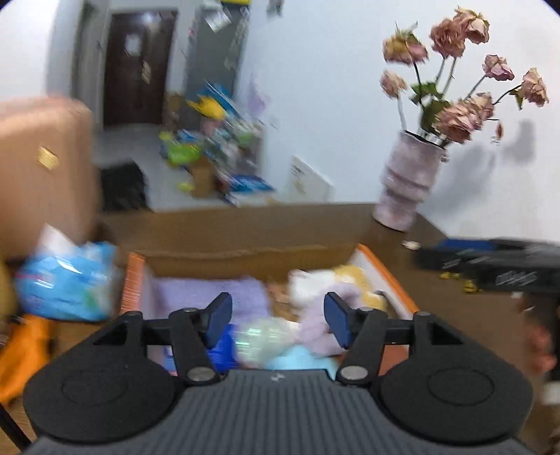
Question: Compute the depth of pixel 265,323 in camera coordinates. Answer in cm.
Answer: Approximately 26.9 cm

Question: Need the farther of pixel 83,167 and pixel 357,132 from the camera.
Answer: Pixel 357,132

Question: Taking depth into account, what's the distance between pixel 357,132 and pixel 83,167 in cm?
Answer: Approximately 102.8 cm

